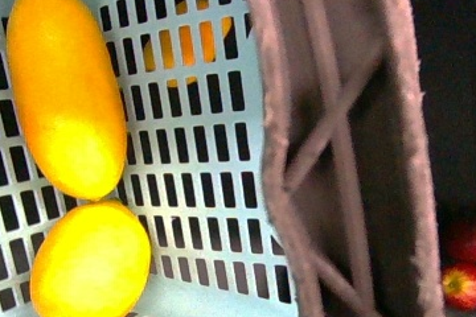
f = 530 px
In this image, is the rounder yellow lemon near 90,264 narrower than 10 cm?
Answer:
Yes
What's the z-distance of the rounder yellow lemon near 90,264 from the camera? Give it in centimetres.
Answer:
Approximately 28.0 cm
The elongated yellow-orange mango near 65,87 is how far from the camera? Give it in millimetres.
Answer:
Approximately 256 mm
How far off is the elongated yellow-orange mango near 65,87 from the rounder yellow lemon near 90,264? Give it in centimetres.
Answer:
Approximately 9.1 cm
